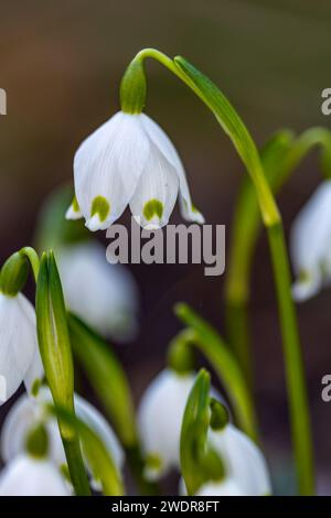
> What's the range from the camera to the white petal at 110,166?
Approx. 0.290m.
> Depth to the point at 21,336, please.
Approx. 0.295m.
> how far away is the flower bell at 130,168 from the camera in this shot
Approx. 0.289m.
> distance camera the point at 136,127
Approx. 0.294m.
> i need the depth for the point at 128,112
Approx. 0.297m.
